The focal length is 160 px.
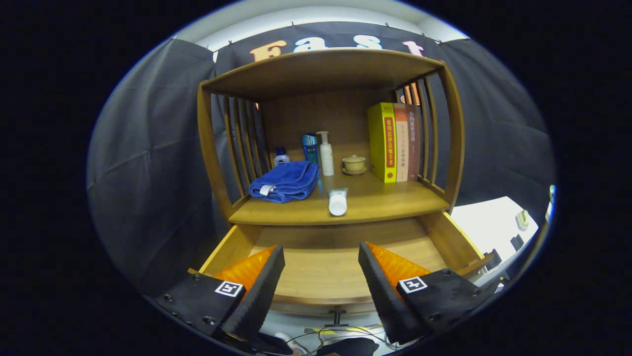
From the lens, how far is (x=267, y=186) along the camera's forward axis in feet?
1.42

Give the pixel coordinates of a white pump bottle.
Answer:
(326, 154)

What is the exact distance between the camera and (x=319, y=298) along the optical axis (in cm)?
25.3

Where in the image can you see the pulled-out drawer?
[323,266]

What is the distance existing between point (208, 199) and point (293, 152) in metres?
0.66

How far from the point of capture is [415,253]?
325 mm

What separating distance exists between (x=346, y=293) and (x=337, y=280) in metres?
0.05

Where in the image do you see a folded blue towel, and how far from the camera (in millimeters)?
(286, 181), 438 millimeters

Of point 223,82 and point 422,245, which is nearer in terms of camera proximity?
point 223,82

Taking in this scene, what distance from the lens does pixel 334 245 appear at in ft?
1.36

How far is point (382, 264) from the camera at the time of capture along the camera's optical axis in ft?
0.33

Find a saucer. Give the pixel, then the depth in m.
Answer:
[360,172], 0.567 m

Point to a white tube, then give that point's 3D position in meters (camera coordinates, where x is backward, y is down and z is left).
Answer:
(337, 201), at (-0.330, 0.040, -0.035)

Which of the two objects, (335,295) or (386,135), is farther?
(386,135)

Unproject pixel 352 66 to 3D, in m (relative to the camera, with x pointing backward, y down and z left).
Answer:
(-0.304, -0.352, -0.082)

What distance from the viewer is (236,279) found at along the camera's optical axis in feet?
0.25

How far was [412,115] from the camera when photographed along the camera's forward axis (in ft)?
1.30

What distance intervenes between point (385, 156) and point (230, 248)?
20.36 inches

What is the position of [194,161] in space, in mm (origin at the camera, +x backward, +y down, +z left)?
(-711, -149, 727)

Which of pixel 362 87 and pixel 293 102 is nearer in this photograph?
pixel 362 87

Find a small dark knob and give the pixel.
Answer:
[336, 314]

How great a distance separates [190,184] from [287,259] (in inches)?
29.04

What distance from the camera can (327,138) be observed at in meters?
0.58
